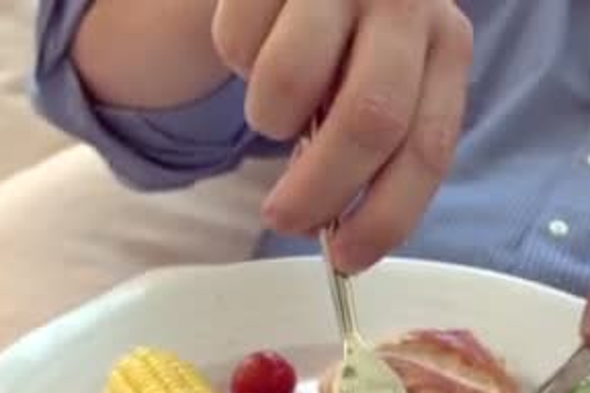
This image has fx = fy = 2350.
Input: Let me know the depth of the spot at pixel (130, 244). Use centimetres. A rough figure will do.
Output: 100
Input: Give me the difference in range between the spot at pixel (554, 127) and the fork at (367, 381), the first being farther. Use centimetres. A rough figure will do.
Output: 14
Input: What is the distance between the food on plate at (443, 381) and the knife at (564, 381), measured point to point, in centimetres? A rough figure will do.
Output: 5
